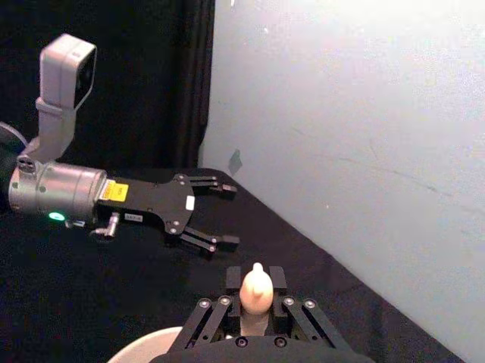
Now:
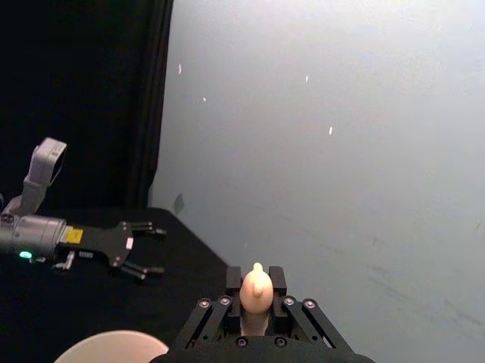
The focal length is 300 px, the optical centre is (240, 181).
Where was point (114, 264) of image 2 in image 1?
[172, 231]
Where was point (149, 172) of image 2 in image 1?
[199, 130]
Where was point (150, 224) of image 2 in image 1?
[214, 179]
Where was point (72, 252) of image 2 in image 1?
[115, 214]
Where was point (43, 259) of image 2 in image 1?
[82, 224]
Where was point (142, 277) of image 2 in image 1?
[211, 248]
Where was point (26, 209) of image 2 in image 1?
[49, 152]
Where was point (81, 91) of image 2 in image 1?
[120, 36]
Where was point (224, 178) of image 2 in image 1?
[295, 125]
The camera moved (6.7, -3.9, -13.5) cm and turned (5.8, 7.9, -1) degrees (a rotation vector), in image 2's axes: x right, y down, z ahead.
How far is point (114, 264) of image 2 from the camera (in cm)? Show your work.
Match in image 1: (172, 231)
Lens distortion: small
Corrected for the turn = (172, 231) rotated by (-5.8, -7.9, 1) degrees = (123, 264)
Disparity in x = 123 − 114 = 9 px, too small to triangulate
Depth ≈ 40.9 cm
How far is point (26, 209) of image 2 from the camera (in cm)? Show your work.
Match in image 1: (49, 152)
Lens distortion: small
Corrected for the turn = (49, 152) rotated by (-5.8, -7.9, 1) degrees = (-13, 177)
Disparity in x = -13 − 26 = -39 px
Pixels from centre = -13 − 240 = -253 px
Depth = (focal length × move right − pixels from centre × move ahead) ÷ disparity = (300 × 6.7 − (-253) × (-13.5)) ÷ (-39) = (2010 − 3415.5) ÷ (-39) = -1405.5 ÷ (-39) = 36.0 cm
